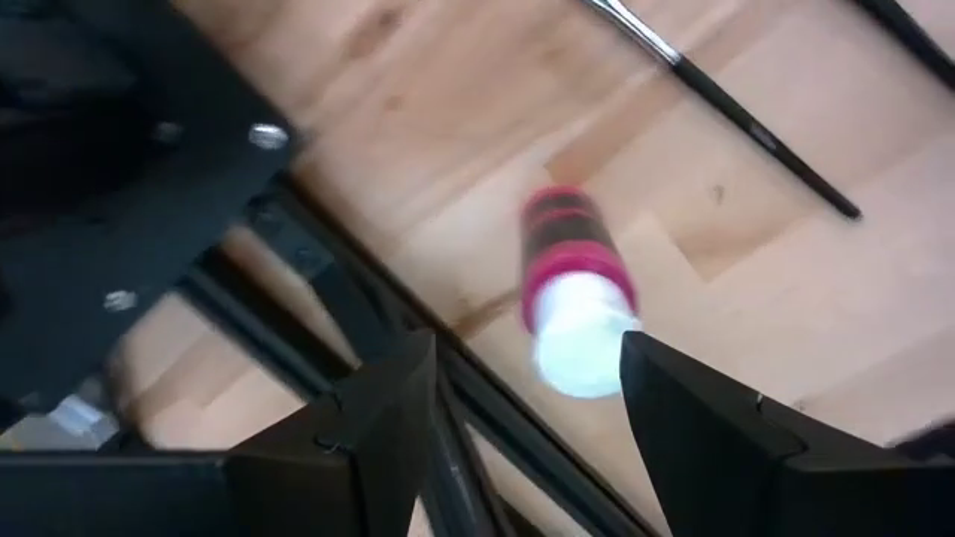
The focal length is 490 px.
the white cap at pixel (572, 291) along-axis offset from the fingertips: 2 cm
